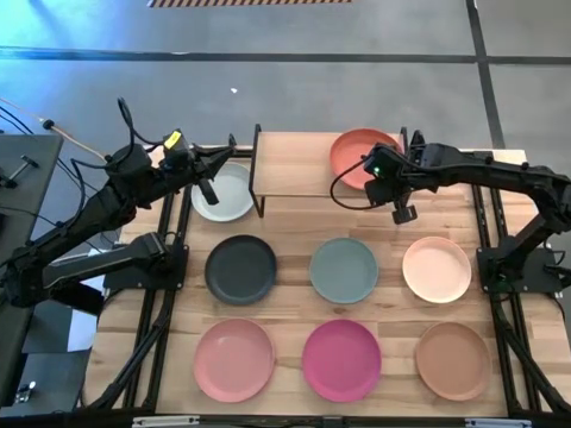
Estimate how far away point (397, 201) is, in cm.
89.1
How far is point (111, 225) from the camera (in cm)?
72.9
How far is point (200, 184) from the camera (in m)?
0.731
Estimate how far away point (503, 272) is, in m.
0.944
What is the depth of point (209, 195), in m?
0.729
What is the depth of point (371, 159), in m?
0.763
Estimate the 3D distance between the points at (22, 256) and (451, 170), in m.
0.802
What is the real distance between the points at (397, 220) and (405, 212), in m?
0.025
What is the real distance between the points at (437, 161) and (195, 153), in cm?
48.1
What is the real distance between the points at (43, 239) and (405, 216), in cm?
73.0
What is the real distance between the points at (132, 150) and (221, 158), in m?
0.171
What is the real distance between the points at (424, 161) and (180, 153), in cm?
45.4
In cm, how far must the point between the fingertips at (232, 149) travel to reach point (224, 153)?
2.5
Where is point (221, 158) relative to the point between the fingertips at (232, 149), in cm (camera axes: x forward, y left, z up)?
-1.6, 1.8, -2.3
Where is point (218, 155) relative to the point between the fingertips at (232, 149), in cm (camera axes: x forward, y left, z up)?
-2.1, 2.4, -1.6
